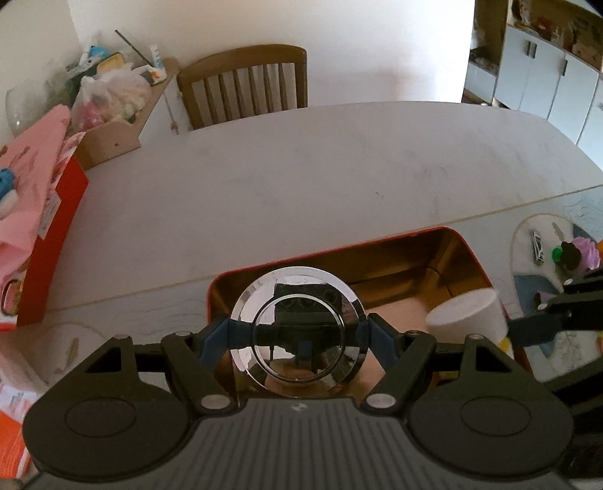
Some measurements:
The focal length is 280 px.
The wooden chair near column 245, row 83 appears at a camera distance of 88.0 centimetres.
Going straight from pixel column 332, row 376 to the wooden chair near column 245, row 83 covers 102.9 centimetres.
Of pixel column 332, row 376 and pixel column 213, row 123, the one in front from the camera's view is pixel column 332, row 376.
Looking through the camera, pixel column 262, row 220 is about 29.2 centimetres away.
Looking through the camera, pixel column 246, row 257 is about 26.4 centimetres away.
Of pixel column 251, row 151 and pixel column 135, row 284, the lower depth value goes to pixel column 135, row 284.
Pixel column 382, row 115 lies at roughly 42.2 centimetres from the camera.
